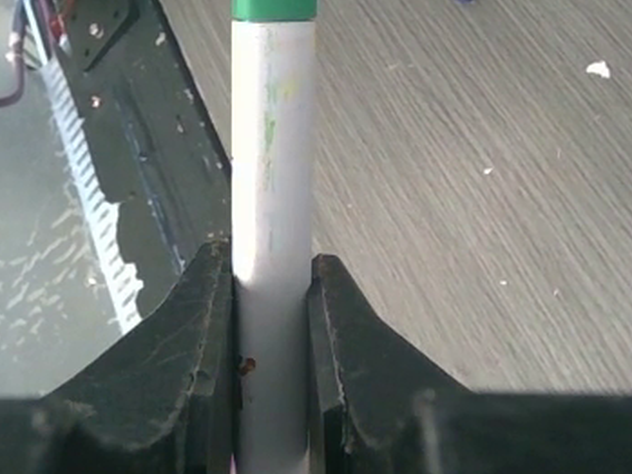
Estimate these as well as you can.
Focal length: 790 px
Depth-wise, the spot at x=346, y=24 or the spot at x=607, y=212: which comes first?

The spot at x=607, y=212.

The spot at x=544, y=293: less than 48 centimeters from camera?

Yep.

Going by depth from the camera, is the spot at x=73, y=219 the nearer one relative to the spot at x=308, y=189?

Nope.

How far is the spot at x=440, y=134 from where the picture was taken?

36.6 centimeters.

